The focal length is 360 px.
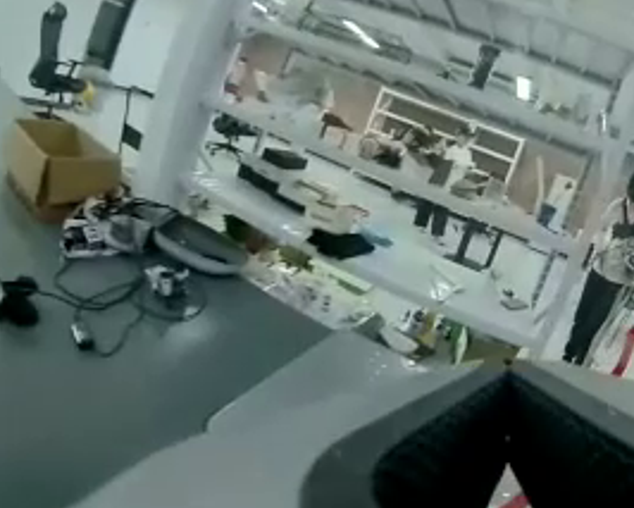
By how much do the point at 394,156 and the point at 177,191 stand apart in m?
1.214

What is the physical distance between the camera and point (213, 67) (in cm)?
184.4

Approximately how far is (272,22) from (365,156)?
2.624ft

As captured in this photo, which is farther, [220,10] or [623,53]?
[220,10]

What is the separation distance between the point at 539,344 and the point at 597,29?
128.3 centimetres

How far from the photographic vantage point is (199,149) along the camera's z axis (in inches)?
80.66

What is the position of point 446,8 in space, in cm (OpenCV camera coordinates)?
(52.5, -118.9, 143.1)

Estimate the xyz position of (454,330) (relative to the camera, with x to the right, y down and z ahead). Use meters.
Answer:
(0.645, 0.401, 1.740)

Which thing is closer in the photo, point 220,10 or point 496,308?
point 496,308

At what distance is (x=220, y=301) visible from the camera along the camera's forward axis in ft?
5.422

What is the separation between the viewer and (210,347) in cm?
139.3

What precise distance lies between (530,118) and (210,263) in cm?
147.0

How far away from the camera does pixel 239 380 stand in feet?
4.208

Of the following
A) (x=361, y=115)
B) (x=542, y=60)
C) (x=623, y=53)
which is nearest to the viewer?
(x=623, y=53)

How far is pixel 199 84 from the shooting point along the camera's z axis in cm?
184.2

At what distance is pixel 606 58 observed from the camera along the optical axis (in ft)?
3.436

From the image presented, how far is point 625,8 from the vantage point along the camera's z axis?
163.7cm

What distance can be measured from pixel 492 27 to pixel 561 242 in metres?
1.150

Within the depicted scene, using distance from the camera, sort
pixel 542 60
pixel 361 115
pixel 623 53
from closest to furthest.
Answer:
1. pixel 623 53
2. pixel 542 60
3. pixel 361 115

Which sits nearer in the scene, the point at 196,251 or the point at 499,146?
the point at 196,251

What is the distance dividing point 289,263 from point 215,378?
118.2 centimetres

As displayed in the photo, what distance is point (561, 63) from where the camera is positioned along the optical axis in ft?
4.452

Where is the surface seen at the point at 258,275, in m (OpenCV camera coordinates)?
(-0.304, 0.112, 2.066)
